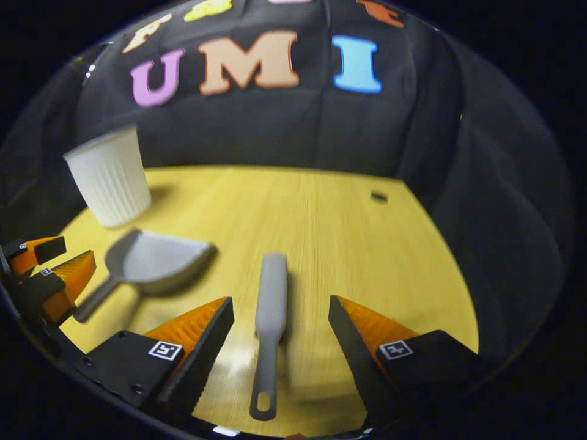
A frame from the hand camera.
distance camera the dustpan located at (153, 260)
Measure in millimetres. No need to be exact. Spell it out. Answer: two hundred sixty-seven millimetres
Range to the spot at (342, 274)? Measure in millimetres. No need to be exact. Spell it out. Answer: two hundred seventy-three millimetres
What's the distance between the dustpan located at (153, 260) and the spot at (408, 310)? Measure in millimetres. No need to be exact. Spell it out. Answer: four hundred four millimetres
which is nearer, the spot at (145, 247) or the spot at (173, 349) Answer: the spot at (173, 349)
